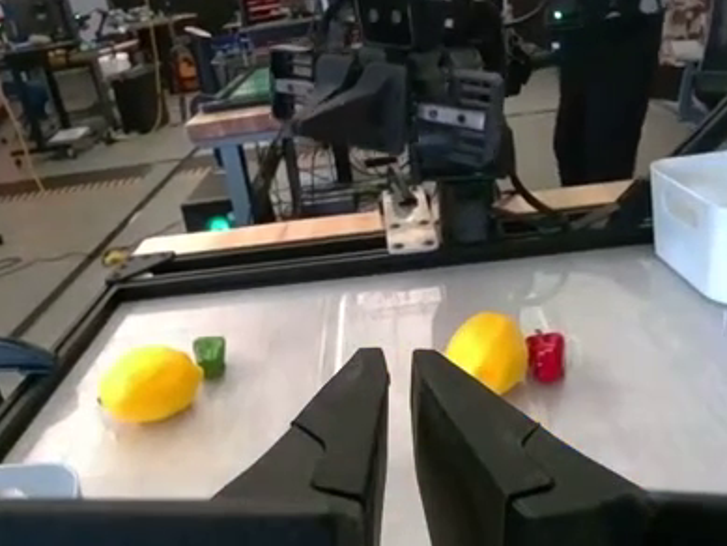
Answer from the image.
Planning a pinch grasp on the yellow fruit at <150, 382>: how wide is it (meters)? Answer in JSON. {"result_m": 0.067}
